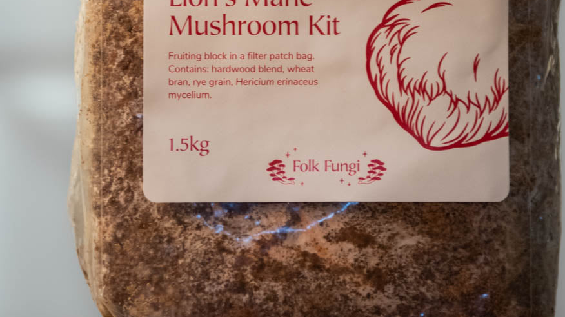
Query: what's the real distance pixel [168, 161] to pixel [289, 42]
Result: about 6.1 centimeters
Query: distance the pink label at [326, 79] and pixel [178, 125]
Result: about 5.5 centimeters
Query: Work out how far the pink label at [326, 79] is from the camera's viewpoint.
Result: about 38.1 centimeters
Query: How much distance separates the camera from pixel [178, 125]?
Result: about 38.0 centimeters
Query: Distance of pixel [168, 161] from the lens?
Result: about 37.9 centimeters
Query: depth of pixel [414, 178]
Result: about 37.9 centimeters
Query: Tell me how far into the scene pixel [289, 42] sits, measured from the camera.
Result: about 38.2 centimeters
